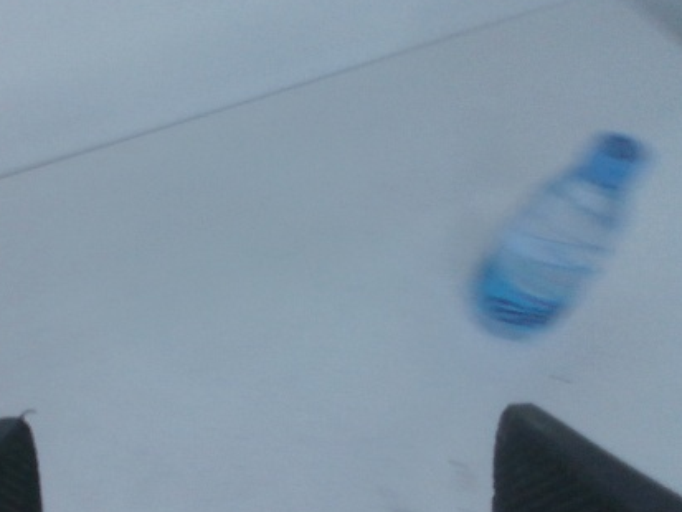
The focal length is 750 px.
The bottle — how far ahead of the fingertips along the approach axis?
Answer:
0.323 m
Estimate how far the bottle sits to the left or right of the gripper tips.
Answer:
0.185 m to the right
